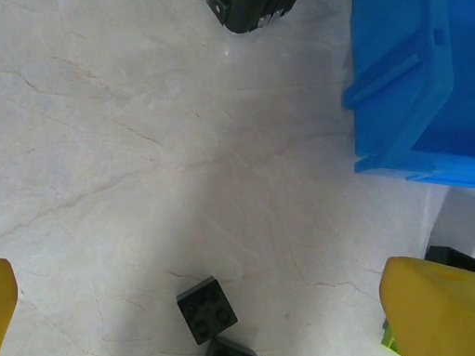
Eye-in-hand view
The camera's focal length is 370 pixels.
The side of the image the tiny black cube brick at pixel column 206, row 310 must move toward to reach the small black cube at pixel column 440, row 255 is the right.
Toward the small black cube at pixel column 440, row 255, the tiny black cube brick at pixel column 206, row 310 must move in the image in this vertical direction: up.
